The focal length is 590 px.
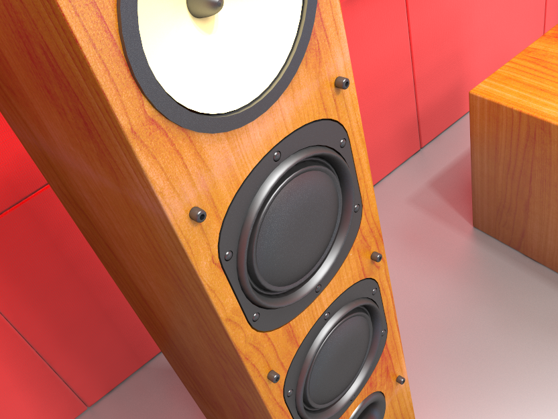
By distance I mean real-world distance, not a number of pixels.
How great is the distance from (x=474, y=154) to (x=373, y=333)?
1.99 feet

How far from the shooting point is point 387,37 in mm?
1281

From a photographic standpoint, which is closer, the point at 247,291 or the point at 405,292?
the point at 247,291

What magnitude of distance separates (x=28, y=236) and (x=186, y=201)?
2.19 feet

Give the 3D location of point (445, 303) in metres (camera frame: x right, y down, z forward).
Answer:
(0.33, 0.19, 1.21)

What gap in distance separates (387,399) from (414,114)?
2.77 ft

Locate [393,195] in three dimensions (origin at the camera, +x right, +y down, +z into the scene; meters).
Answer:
(0.28, -0.03, 1.45)

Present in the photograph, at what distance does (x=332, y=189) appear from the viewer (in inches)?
20.3

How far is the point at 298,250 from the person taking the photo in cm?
50

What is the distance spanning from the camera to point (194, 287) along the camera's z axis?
46cm

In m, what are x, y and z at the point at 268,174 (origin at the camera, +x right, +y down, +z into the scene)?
(-0.01, -0.03, 0.45)

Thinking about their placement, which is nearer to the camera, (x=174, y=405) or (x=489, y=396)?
(x=489, y=396)

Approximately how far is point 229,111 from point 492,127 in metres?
0.81

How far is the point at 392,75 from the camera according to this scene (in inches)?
52.9

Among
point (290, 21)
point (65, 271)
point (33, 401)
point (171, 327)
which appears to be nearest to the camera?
point (290, 21)

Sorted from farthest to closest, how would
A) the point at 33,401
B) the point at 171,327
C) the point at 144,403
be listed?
the point at 144,403 > the point at 33,401 > the point at 171,327

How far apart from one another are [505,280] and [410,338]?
230 millimetres

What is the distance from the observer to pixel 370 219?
592 millimetres

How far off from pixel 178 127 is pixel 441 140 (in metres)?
1.28

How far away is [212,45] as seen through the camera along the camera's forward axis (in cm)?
39

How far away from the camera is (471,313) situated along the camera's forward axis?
1.18m

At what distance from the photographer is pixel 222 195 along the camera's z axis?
42 centimetres

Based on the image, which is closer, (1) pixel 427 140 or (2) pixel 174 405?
(2) pixel 174 405
